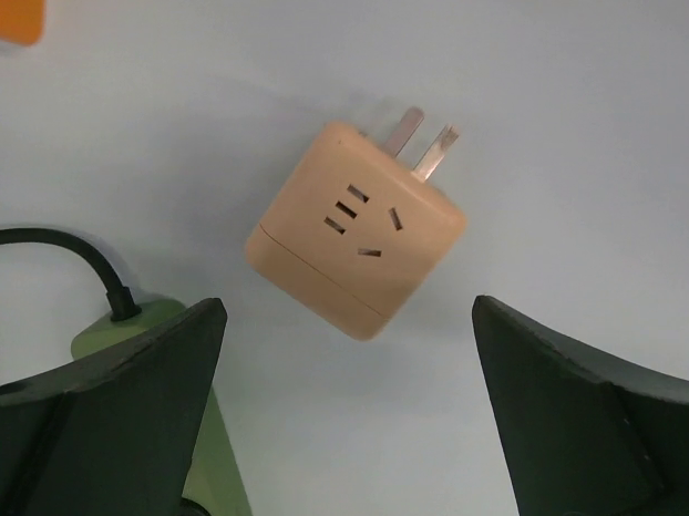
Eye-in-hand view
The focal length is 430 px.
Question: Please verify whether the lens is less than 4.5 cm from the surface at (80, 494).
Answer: No

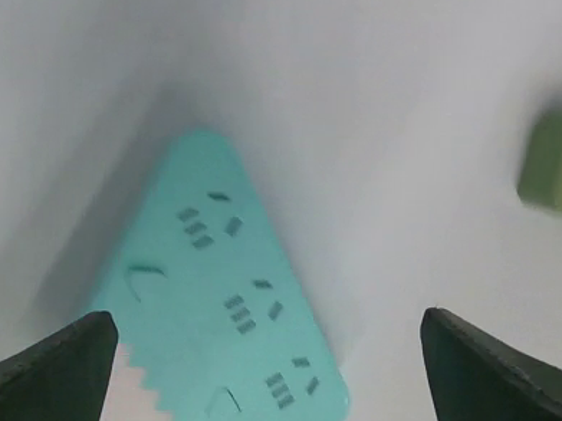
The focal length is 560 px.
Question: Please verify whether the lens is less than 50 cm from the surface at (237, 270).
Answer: Yes

